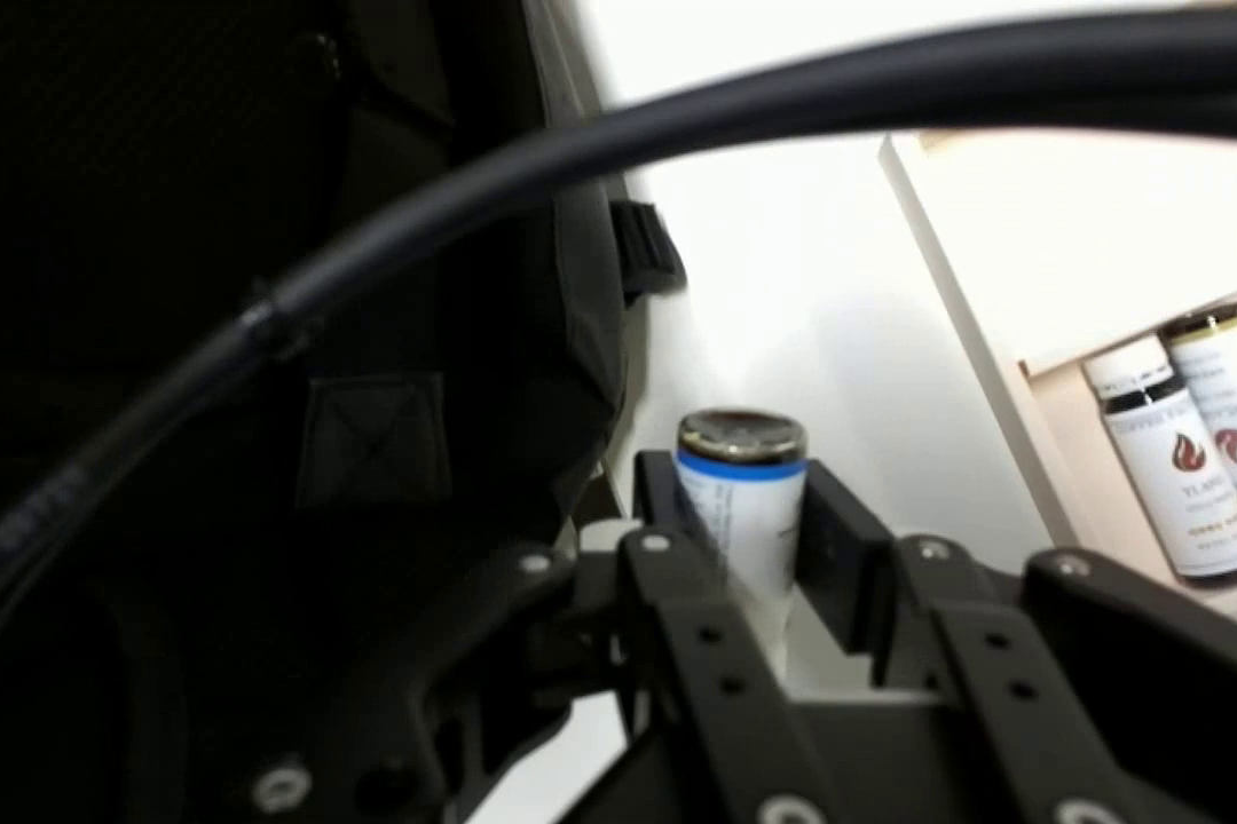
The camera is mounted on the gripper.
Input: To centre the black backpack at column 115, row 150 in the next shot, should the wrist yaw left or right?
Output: Left.
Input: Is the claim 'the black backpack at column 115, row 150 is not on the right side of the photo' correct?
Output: Yes.
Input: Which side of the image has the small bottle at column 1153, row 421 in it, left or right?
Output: Right.
